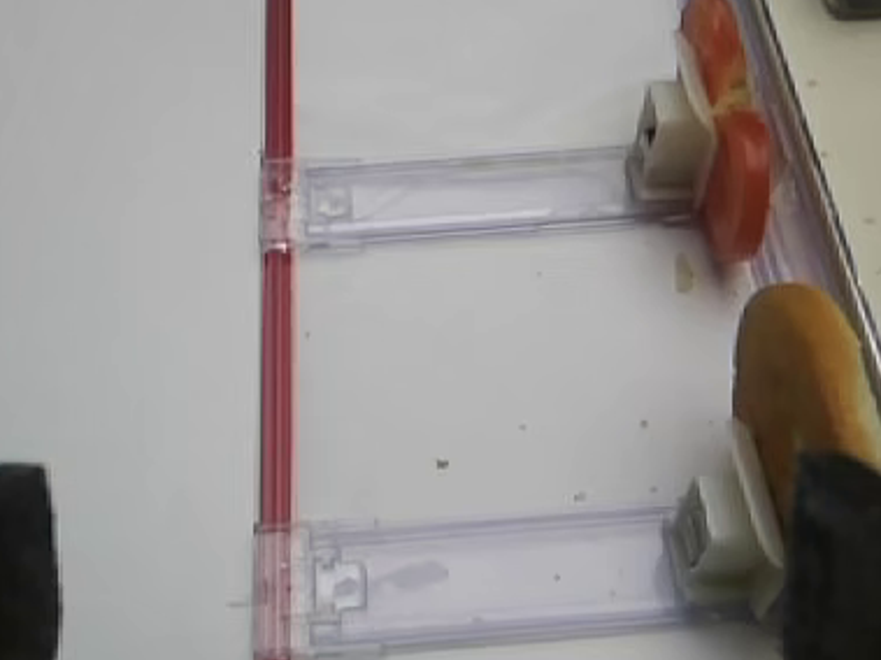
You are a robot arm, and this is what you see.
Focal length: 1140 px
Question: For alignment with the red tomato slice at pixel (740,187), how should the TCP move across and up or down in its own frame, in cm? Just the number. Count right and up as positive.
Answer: [+9.9, -3.0]

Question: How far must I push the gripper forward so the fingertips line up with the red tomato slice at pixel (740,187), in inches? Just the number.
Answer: 8.8

